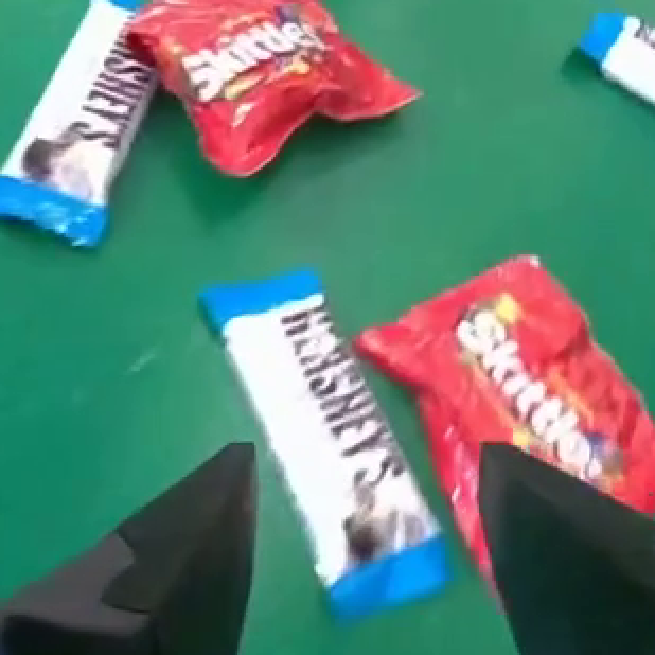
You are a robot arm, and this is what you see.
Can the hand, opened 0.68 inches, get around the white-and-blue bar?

No

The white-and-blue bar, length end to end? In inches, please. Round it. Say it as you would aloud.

Four inches

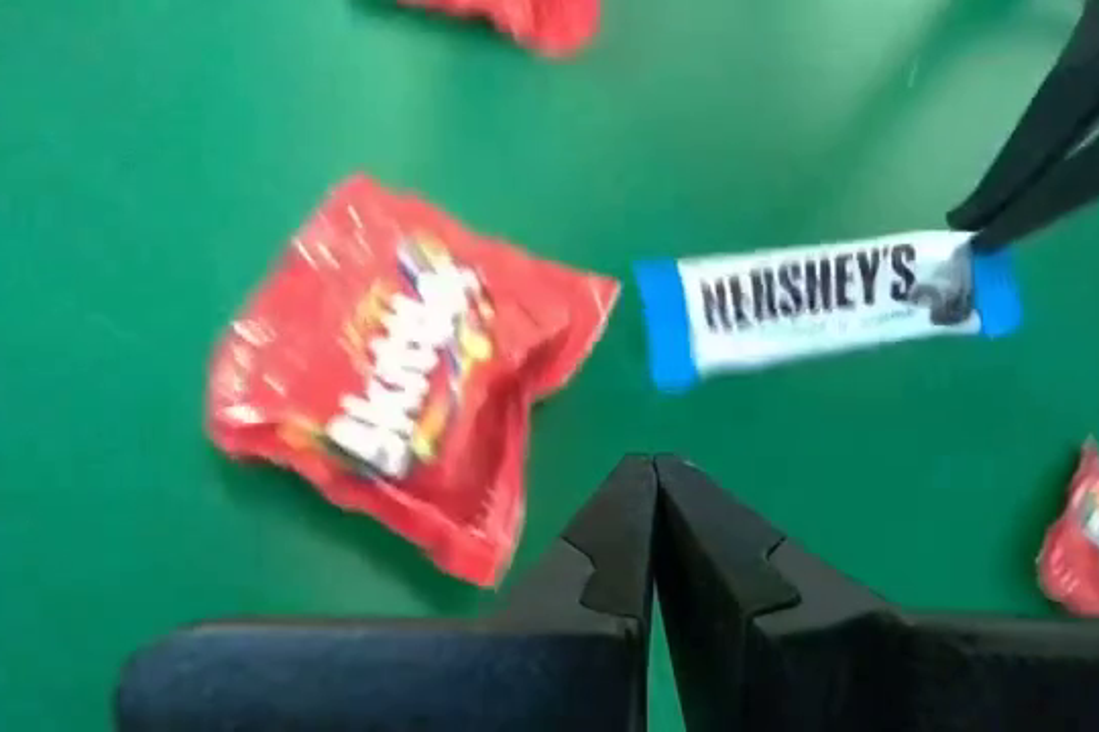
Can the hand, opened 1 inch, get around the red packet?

No

